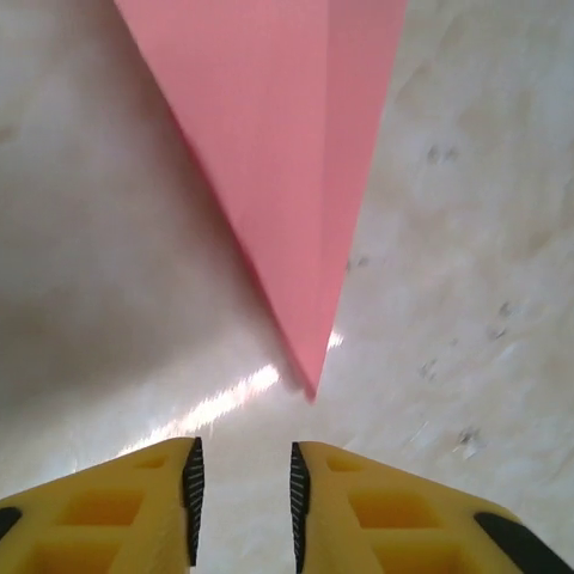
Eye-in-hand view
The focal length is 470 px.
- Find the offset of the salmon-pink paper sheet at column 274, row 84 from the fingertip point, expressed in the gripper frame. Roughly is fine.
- Right 0 inches, up 3 inches, forward 3 inches
